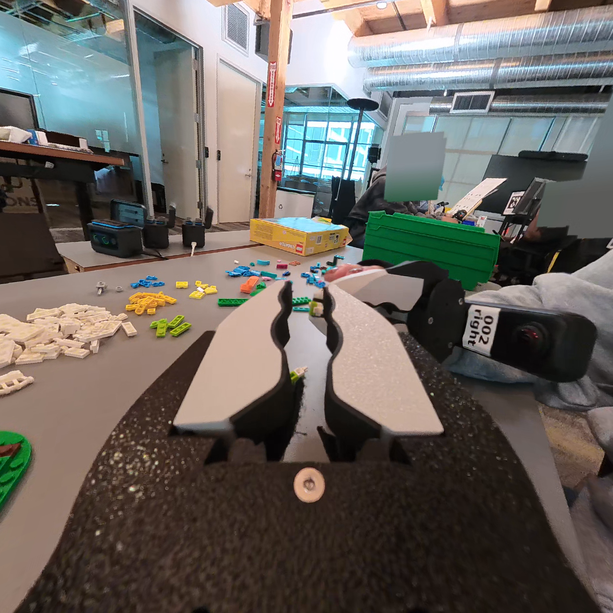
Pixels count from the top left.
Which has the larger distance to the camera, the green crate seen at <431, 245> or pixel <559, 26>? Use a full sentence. Between the green crate seen at <431, 245> and pixel <559, 26>, the object deeper in the scene is pixel <559, 26>.
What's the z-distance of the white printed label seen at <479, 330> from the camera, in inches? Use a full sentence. In this image, the depth of the white printed label seen at <479, 330> is roughly 8.5 in.
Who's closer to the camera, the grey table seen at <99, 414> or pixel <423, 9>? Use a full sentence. Comparing the grey table seen at <99, 414> with pixel <423, 9>, the nearer to the camera is the grey table seen at <99, 414>.
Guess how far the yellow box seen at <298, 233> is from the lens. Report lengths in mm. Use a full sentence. Seen from the camera, the yellow box seen at <298, 233> lies at a depth of 650 mm.
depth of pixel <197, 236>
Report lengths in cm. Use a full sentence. In this image, the depth of pixel <197, 236> is roughly 58.6 cm.
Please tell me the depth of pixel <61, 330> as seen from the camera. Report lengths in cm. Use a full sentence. Measured from the camera, pixel <61, 330> is 24.0 cm away.
